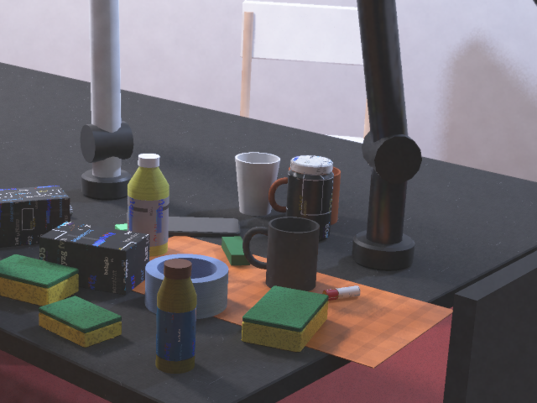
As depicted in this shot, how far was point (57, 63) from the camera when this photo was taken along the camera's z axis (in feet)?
14.810

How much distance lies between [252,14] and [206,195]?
1.446 m

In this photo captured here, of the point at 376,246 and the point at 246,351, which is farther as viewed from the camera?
the point at 376,246

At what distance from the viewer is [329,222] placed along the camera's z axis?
5.333 feet

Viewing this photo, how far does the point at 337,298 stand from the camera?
139.5cm

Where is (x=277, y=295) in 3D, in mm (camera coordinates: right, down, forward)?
(11, 115, 1318)

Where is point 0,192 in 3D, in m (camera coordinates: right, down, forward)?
(-0.391, -0.013, 1.559)

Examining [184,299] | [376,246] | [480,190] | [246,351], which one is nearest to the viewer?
[184,299]

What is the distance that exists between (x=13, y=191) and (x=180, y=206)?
0.303 m

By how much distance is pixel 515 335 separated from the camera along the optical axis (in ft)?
2.979

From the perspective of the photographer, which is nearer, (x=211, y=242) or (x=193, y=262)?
(x=193, y=262)

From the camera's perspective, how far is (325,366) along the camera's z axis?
124.1 cm

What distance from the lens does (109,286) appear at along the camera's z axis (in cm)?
138.2

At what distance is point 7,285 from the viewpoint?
53.02 inches

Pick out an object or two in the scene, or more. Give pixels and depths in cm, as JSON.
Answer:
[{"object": "box", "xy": [98, 255], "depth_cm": 137.5}, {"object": "cup", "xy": [255, 181], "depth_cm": 170.9}]

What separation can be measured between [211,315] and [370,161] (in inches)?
13.30

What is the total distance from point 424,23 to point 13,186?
9.092 ft

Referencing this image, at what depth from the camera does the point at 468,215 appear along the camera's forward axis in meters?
1.794
